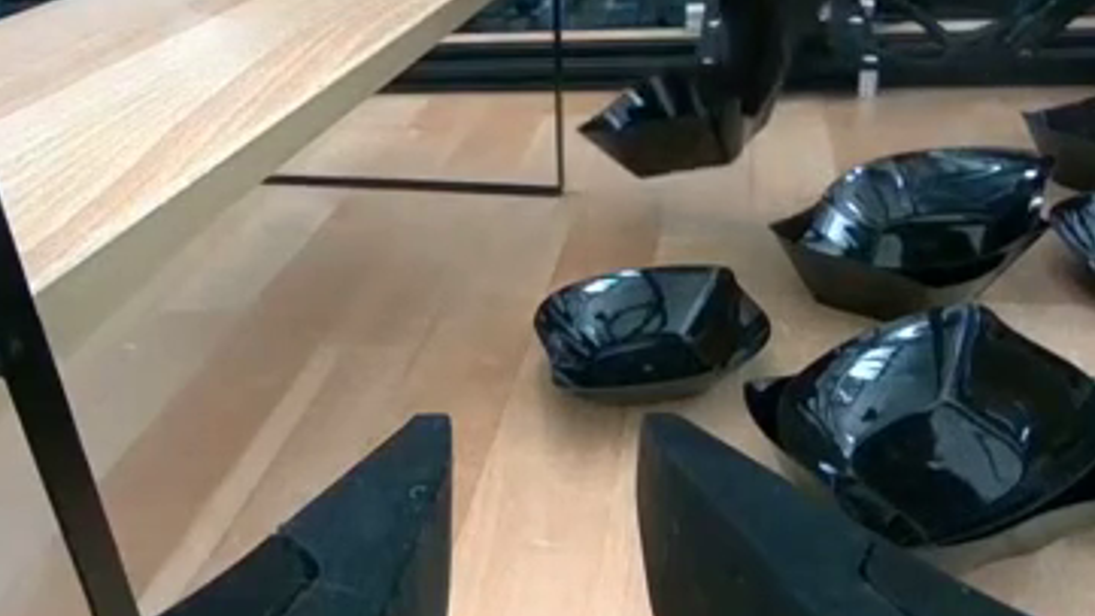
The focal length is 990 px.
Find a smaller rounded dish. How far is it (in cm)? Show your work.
Location: (650, 329)
Endpoints: (543, 348), (766, 320)
Apparent size = √((766 − 543)² + (348 − 320)²) = 225 px
Physical size ≈ 8.8 cm
Depth = focal length × physical size / apparent size = 990 × 8.8 / 225 = 38.7 cm
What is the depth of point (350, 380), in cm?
40.9
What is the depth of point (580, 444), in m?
0.35
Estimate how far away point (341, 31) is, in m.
0.34
